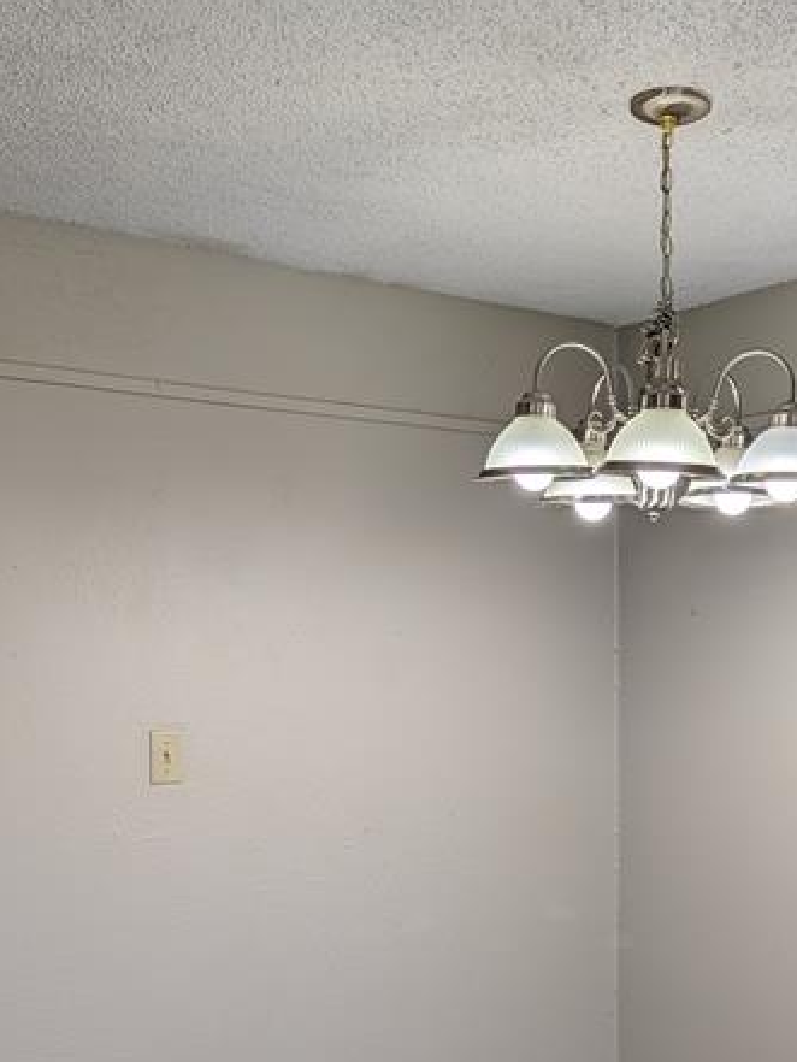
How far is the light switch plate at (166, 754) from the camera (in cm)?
270.1
